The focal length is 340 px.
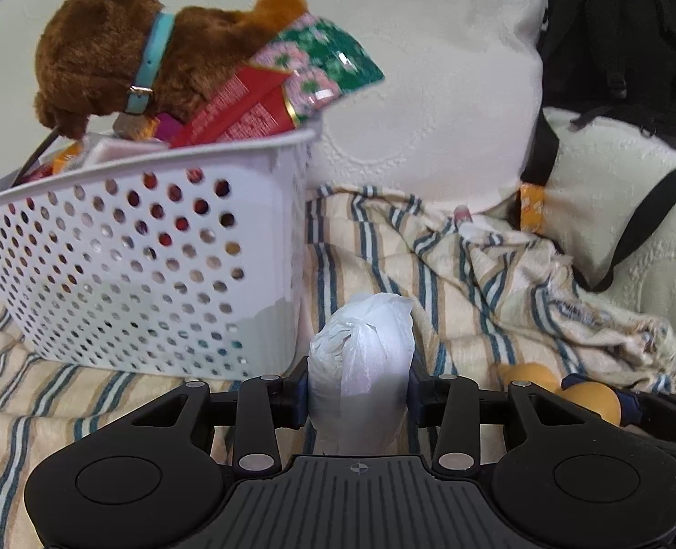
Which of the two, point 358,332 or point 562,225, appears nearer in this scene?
point 358,332

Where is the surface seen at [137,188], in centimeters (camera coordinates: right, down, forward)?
(-9.0, -3.8, 12.7)

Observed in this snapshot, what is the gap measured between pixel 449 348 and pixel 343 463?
215 millimetres

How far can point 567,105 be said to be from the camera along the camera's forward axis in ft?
1.326

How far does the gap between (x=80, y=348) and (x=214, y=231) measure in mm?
165

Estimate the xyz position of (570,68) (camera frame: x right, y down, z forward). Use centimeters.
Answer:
(37.0, -33.9, 37.0)

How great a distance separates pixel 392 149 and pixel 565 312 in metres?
0.283

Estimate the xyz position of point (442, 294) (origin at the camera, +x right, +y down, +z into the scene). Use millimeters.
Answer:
(99, 19, 311)

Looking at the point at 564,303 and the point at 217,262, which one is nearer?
the point at 217,262

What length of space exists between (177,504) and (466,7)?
543 mm

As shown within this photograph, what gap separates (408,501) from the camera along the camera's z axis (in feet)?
0.161

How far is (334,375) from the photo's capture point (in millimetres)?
109

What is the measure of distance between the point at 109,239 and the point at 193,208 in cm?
5.4

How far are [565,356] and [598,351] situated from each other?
3.0 centimetres

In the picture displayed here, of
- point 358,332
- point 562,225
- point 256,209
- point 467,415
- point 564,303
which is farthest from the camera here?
point 562,225

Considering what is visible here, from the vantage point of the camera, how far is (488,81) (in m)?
0.374

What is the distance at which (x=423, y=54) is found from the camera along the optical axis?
35.8cm

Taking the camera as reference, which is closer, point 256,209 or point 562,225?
point 256,209

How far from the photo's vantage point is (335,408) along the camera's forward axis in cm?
11.0

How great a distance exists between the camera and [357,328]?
11.1cm

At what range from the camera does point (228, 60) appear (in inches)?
6.50

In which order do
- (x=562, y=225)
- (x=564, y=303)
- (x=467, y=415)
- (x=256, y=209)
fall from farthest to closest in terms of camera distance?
(x=562, y=225) > (x=564, y=303) > (x=256, y=209) > (x=467, y=415)

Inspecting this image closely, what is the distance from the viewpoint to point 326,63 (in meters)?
0.135
